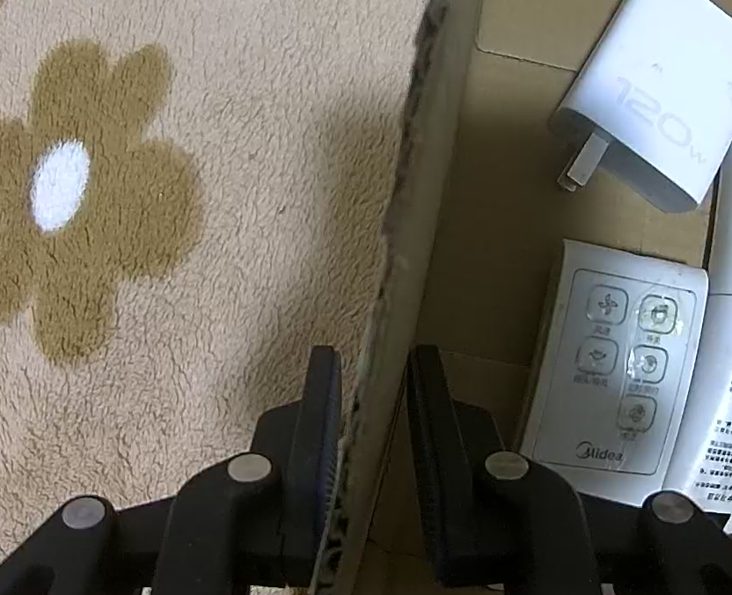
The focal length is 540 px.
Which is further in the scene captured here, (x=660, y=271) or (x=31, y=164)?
(x=31, y=164)

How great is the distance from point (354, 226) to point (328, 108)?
1.58 inches

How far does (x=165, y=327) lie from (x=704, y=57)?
7.45 inches

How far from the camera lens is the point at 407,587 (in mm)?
152

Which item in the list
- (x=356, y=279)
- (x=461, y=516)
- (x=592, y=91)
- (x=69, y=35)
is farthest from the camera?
(x=69, y=35)

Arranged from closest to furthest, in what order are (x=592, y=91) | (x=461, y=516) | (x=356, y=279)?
1. (x=461, y=516)
2. (x=592, y=91)
3. (x=356, y=279)

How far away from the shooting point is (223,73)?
173 mm

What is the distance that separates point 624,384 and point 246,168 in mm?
133

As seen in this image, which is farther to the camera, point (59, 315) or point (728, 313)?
point (59, 315)

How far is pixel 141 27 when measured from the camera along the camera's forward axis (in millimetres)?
180

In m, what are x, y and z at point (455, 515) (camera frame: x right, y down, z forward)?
(0.013, 0.032, 0.074)

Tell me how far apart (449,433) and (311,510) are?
27 millimetres

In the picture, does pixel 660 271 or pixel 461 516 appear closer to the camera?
pixel 461 516

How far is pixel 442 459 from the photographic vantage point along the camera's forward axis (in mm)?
83

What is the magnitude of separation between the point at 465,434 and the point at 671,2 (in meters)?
0.140

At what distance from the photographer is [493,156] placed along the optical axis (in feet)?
0.531

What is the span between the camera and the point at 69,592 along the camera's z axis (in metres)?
0.055

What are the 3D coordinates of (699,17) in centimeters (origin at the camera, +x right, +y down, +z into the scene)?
(10.3, -8.2, 12.6)

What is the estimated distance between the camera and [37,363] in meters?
0.175

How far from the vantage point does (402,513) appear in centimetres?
16.0

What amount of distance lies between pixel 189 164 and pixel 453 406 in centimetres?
12.4

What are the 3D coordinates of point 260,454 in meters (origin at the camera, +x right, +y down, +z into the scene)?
(-0.017, 0.026, 0.087)

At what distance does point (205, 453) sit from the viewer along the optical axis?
6.55 inches
